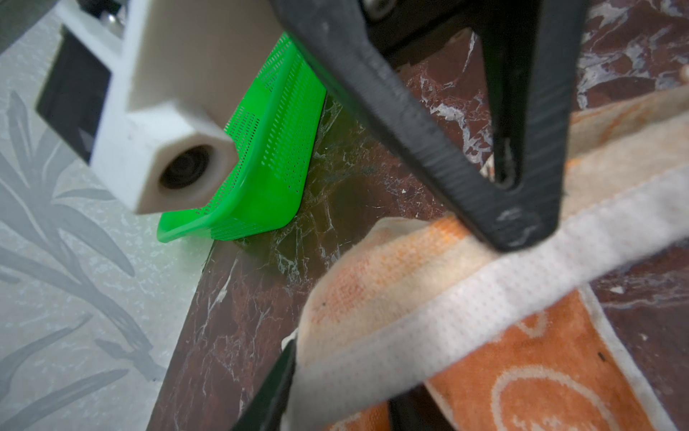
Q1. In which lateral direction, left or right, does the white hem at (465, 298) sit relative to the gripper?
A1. right

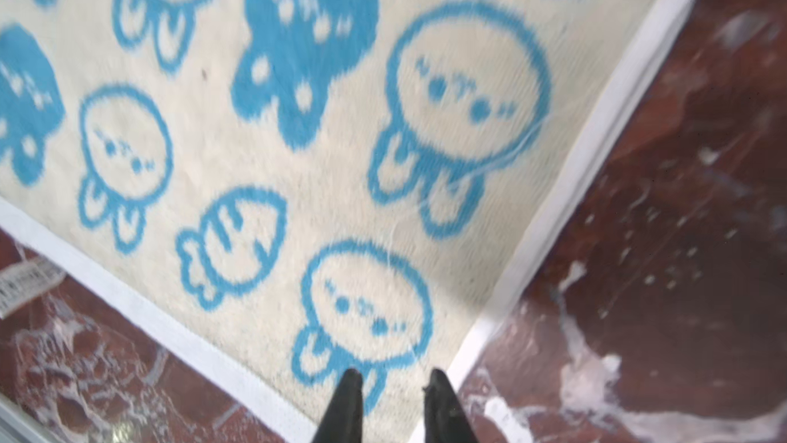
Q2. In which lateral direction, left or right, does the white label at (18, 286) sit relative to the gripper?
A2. left

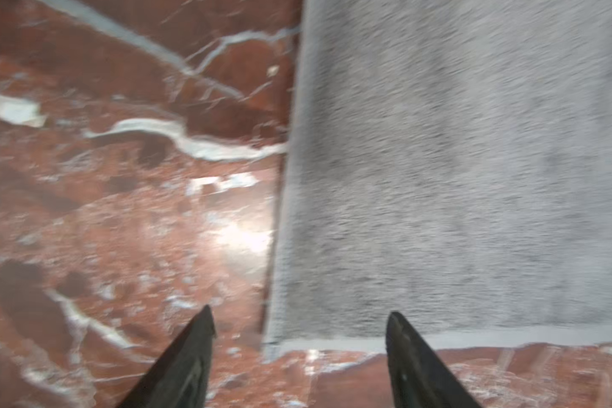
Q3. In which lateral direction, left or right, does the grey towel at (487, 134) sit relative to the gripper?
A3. right

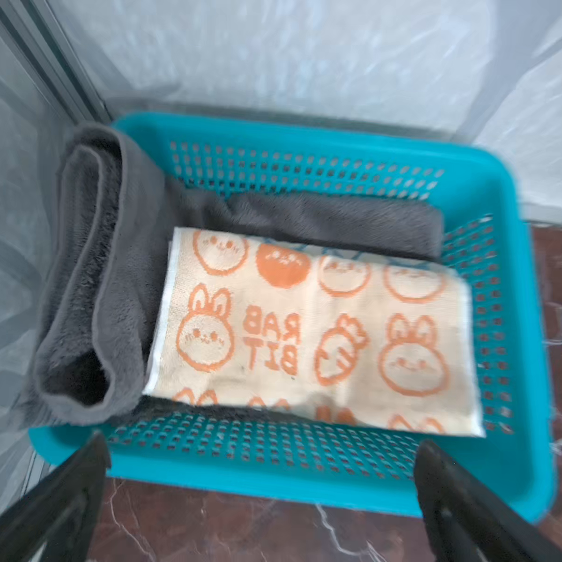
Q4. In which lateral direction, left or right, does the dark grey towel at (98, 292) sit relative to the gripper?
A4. left

